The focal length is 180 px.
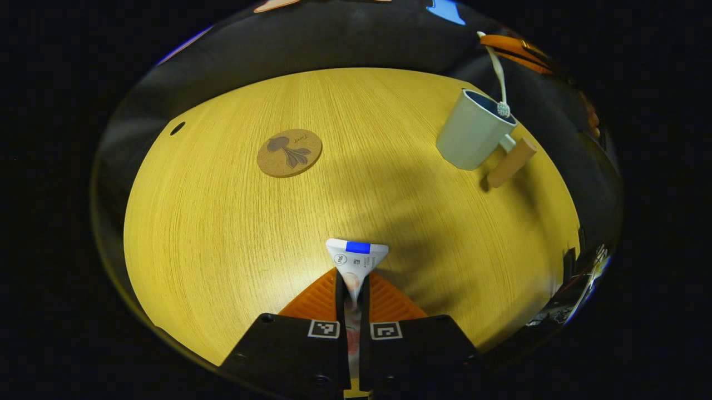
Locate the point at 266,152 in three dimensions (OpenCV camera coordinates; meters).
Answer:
(-0.118, -0.075, 0.205)

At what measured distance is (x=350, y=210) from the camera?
6.96 inches

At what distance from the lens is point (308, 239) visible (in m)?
0.160

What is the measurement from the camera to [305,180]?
190 mm

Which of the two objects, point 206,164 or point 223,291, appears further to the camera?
point 206,164

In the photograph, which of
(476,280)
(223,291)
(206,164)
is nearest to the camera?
(223,291)

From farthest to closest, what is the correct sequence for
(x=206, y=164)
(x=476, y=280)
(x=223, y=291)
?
(x=206, y=164)
(x=476, y=280)
(x=223, y=291)

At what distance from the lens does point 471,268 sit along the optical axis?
0.496ft

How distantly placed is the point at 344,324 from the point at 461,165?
237 millimetres

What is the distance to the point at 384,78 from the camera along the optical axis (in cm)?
35.1

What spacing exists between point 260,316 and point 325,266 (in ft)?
0.293

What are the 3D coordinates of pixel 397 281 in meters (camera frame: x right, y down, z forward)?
(0.038, 0.083, 0.146)

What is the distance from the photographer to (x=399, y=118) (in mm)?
252

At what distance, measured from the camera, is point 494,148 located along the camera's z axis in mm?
158

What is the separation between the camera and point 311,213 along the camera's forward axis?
173 mm

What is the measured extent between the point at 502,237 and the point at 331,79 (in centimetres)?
48.5

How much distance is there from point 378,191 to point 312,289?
0.417ft

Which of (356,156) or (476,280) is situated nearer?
(476,280)

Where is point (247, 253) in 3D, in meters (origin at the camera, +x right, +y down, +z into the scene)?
(-0.109, 0.058, 0.148)

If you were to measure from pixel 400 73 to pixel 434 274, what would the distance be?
0.573 m

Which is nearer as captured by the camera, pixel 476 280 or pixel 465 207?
pixel 476 280

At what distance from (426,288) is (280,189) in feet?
0.627

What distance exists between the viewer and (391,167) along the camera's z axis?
205 millimetres
